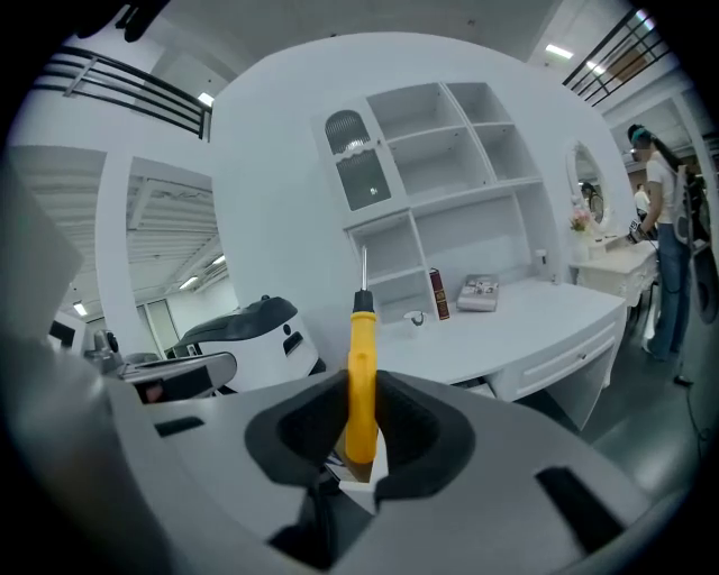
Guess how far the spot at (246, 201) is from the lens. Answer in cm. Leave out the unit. 109.7
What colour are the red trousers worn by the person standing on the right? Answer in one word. Blue
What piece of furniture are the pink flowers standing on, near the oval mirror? A white dressing table
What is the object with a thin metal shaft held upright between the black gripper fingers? It is a screwdriver.
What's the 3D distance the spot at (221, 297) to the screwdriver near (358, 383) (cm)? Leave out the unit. 527.4
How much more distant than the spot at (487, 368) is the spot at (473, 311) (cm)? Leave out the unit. 33.1
